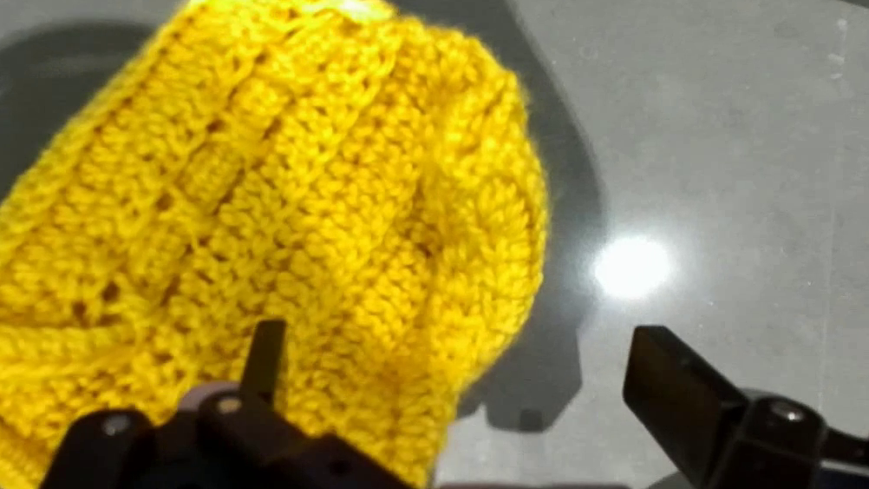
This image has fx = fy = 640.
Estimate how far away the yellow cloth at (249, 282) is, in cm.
17.7
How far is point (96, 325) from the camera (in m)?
0.163
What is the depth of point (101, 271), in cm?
16.5
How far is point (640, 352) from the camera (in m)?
0.155
